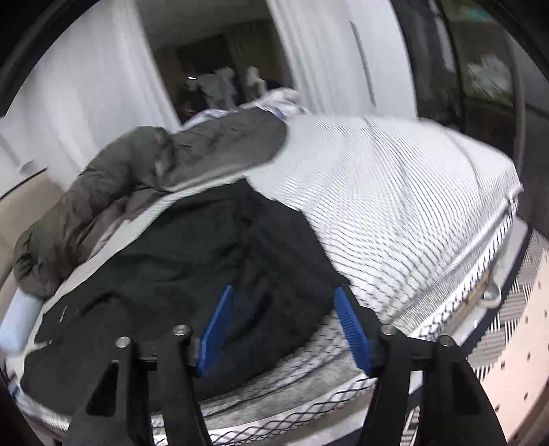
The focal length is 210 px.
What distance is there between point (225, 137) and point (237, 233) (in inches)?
26.67

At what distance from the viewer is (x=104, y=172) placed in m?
0.638

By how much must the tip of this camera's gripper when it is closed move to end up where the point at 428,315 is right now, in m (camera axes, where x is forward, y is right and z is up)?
(0.037, 0.148, -0.045)

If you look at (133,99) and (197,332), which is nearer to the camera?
(197,332)

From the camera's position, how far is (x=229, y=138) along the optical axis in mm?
792

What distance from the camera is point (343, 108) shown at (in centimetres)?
161.8

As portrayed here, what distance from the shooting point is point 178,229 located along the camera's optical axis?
37.8cm

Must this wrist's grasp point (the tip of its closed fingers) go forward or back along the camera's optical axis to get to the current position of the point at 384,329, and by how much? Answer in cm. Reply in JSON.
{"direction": "back", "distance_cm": 6.2}

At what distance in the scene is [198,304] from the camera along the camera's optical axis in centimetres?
21.9

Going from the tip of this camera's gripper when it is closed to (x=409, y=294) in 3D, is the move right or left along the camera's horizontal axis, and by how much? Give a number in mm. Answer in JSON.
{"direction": "right", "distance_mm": 127}

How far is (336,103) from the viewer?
5.209 feet

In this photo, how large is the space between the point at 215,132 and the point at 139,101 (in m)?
1.202

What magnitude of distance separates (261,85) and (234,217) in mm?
2495

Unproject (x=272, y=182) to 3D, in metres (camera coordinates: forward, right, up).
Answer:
(0.463, -0.019, 0.119)

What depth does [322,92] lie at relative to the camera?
5.022ft

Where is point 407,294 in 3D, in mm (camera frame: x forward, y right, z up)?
(180, 126, -59)

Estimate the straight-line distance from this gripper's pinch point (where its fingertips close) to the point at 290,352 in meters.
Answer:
0.086

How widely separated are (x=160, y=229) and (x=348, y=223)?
1.216 feet

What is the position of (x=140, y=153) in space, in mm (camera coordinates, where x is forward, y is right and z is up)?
(666, -561, 328)

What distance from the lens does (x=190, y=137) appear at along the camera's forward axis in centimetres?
83.3

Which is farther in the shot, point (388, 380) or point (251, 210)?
point (251, 210)

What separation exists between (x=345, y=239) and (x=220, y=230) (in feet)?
0.622

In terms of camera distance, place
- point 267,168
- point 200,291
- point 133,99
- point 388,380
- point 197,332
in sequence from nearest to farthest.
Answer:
point 388,380 → point 197,332 → point 200,291 → point 267,168 → point 133,99

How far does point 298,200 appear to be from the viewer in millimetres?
370

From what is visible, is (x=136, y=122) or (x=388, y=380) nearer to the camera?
(x=388, y=380)

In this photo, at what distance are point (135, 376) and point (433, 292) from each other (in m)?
0.247

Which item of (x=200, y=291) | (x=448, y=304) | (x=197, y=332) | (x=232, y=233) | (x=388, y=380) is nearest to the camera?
(x=388, y=380)
